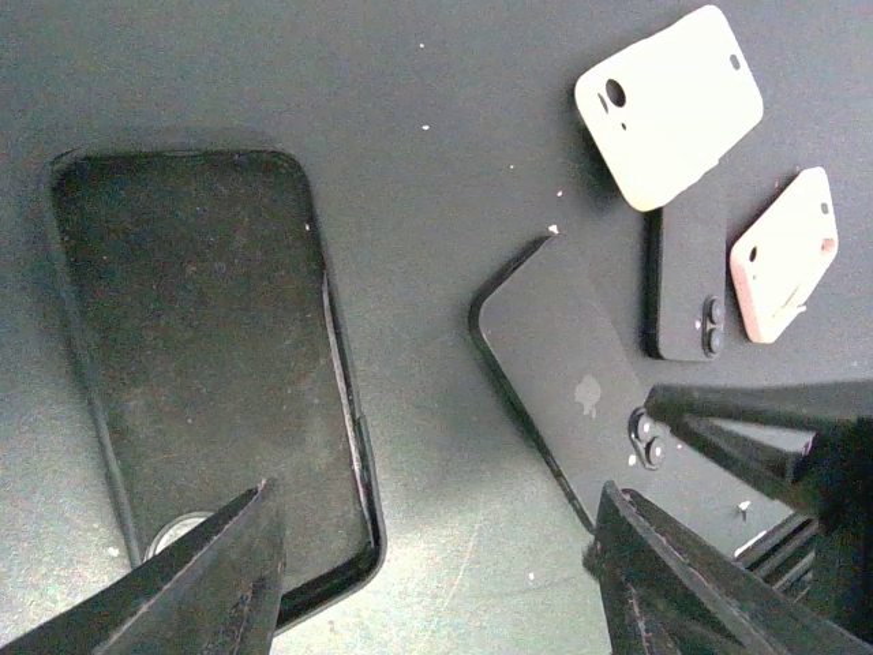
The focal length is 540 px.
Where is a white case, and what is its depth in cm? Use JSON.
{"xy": [692, 96], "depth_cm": 30.4}
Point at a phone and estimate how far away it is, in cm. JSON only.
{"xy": [686, 266], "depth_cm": 30.6}
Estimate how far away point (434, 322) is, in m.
0.213
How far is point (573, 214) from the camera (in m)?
0.260
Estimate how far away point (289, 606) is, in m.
0.178
